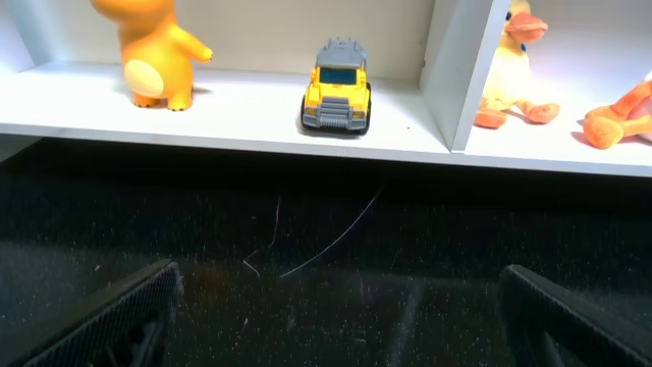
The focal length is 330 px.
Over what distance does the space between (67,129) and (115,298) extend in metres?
0.309

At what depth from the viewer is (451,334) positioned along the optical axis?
0.248 m

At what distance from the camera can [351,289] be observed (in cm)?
28.0

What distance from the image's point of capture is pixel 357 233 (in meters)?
0.336

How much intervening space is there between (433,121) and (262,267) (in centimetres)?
22.6

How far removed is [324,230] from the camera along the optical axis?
339 millimetres

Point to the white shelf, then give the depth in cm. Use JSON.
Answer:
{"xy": [235, 113], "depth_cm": 34.4}

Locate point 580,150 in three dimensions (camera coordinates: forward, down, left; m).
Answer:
(0.309, -0.032, -0.247)

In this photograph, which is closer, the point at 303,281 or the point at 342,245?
the point at 303,281

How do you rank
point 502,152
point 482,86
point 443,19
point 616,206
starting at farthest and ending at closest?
point 616,206, point 443,19, point 502,152, point 482,86

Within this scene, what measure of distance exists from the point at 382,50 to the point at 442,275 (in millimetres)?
285

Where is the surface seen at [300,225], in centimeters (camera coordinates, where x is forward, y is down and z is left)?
(34.3, 4.3, 1.9)

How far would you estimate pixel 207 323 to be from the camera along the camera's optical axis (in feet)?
0.814

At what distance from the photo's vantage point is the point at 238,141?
30.1cm

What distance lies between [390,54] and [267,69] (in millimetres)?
165

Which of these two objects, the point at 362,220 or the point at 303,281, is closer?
the point at 303,281

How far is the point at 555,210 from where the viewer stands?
1.255ft

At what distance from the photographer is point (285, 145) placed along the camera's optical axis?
301 millimetres
